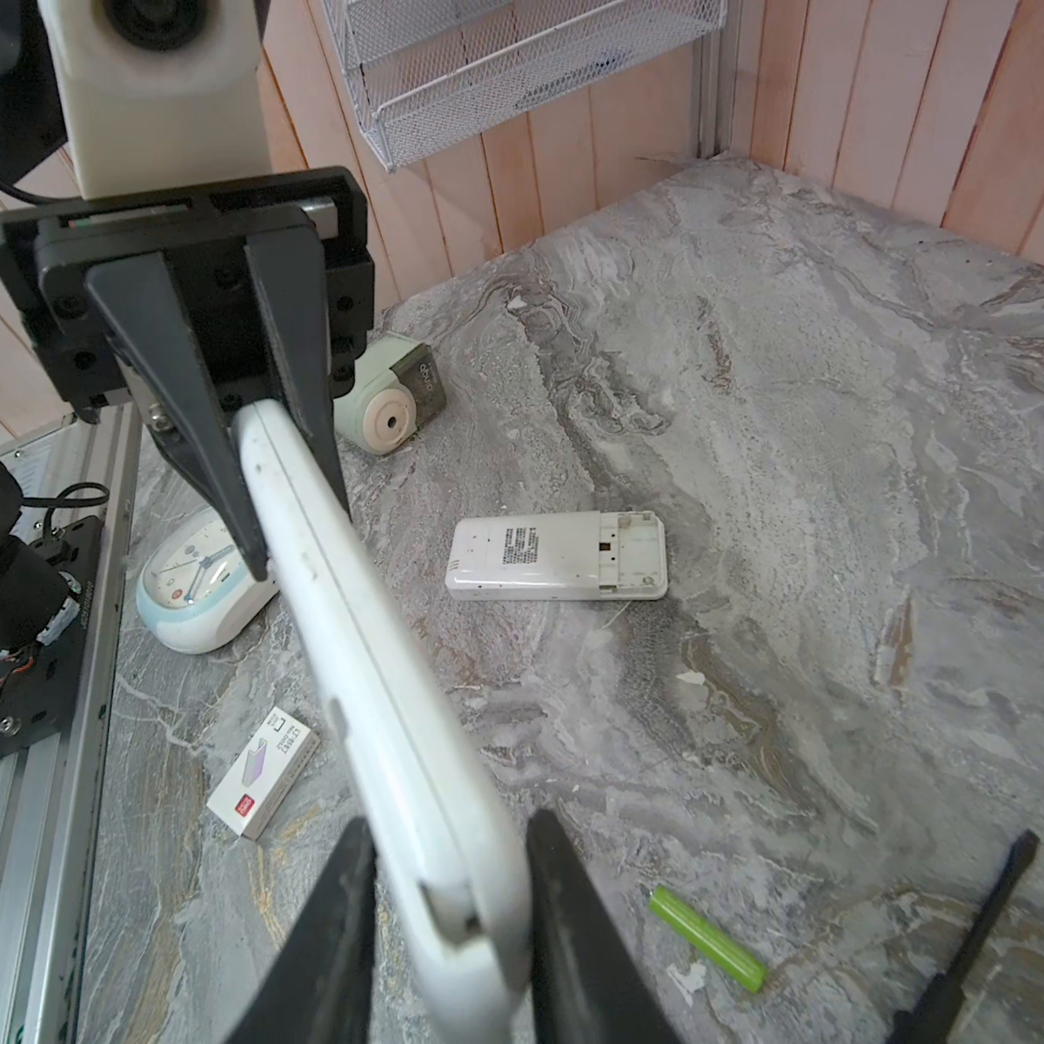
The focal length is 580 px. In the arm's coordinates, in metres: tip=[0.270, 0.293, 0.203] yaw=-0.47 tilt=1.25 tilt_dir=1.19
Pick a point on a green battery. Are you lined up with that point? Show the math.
Green battery: pixel (701, 933)
Spot straight below the gripper: (441, 843)
Error right in the image ≈ 0.054 m
Error up in the image ≈ 0.016 m (measured in the arm's xy plane; from this camera angle, the point appears below the landing spot)
Image right, in the arm's axes = (cos(yaw), sin(yaw)) = (cos(-0.47), sin(-0.47)) = (0.892, -0.453)
Image up, in the arm's axes = (-sin(yaw), cos(yaw)) = (0.453, 0.892)
Move = error right × image right + error up × image up = 0.054 × (0.892, -0.453) + 0.016 × (0.453, 0.892) = (0.055, -0.010) m
New position = tip + move = (0.270, 0.293) + (0.055, -0.010) = (0.325, 0.283) m
Distance to move = √(0.055² + (-0.010)²) = 0.056 m
Lined up (within 0.02 m)? 0.056 ≥ 0.02, so no
